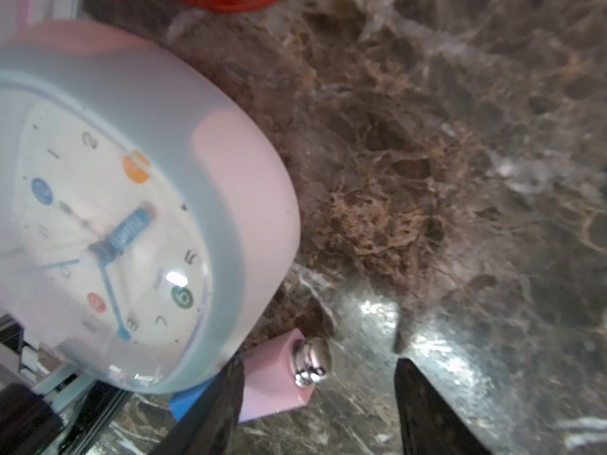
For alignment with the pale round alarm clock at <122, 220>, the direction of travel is left.
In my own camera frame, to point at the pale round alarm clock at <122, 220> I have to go up.
